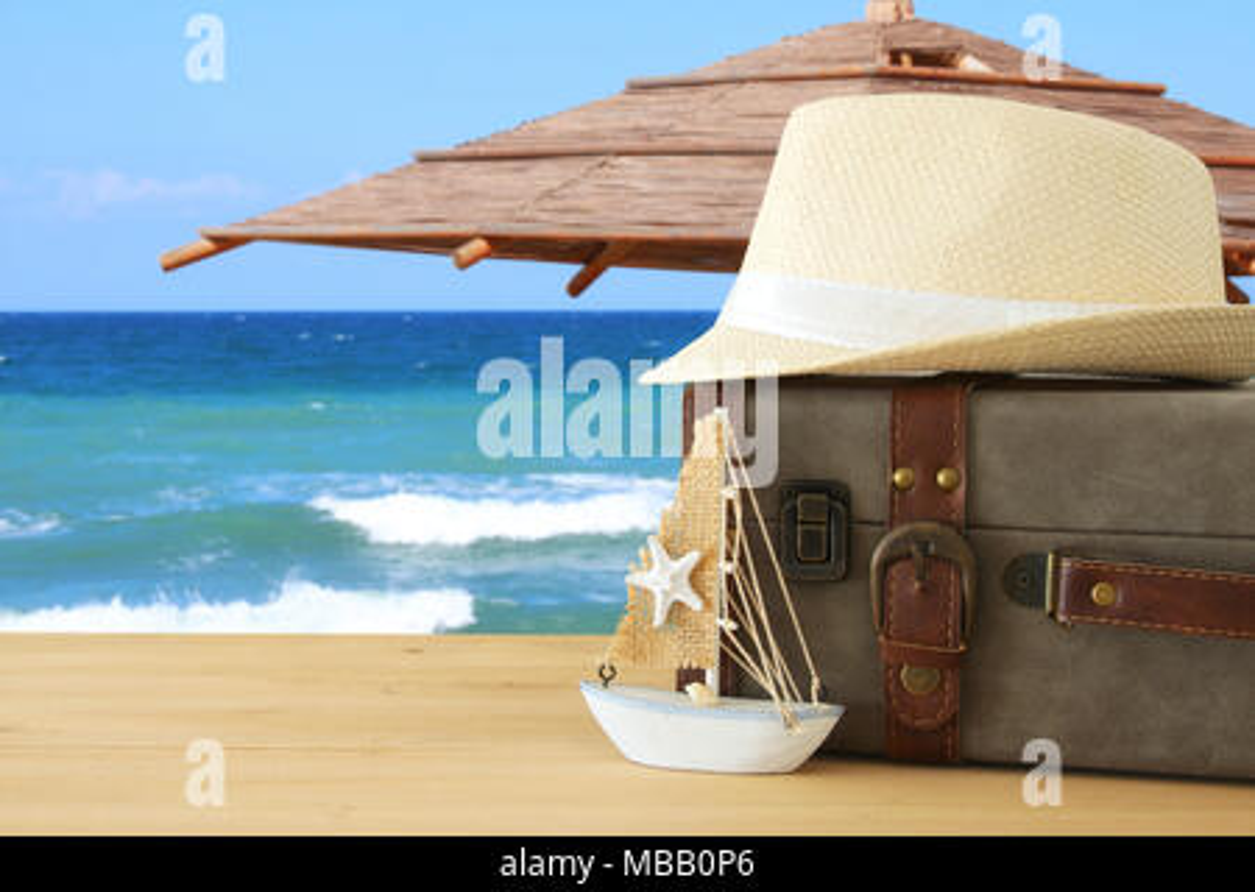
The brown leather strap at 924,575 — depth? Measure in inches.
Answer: 35.3
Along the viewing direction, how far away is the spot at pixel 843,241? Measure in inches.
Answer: 37.5
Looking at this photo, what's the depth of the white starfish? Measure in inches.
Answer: 36.0
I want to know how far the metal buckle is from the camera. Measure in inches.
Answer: 35.3
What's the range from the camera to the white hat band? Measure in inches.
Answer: 36.7
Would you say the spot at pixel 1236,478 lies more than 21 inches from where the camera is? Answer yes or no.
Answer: Yes.
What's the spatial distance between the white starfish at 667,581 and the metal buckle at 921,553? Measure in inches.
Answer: 4.3
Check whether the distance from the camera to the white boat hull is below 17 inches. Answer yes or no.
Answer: No.
